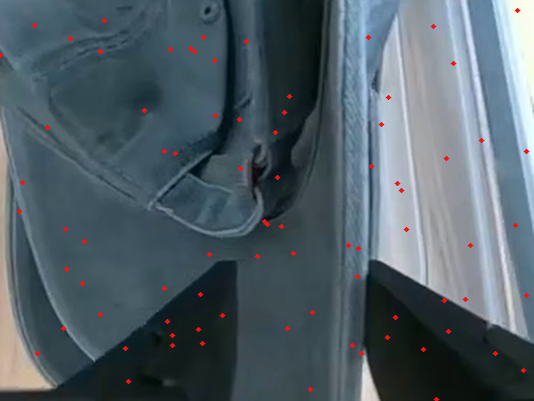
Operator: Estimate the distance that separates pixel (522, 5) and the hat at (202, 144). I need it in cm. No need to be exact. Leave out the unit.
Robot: 21
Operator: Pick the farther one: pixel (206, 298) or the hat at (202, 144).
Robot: hat at (202, 144)
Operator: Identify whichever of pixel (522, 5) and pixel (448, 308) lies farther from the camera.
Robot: pixel (522, 5)
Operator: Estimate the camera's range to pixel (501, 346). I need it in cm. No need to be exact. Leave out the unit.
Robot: 7
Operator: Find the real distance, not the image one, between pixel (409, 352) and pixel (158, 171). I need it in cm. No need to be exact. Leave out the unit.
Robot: 9
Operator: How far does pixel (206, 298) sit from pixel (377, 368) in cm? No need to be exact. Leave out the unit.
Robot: 3
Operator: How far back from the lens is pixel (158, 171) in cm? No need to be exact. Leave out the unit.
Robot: 15
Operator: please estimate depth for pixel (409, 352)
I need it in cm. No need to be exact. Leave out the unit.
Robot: 8
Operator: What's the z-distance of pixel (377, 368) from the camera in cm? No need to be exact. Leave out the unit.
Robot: 9
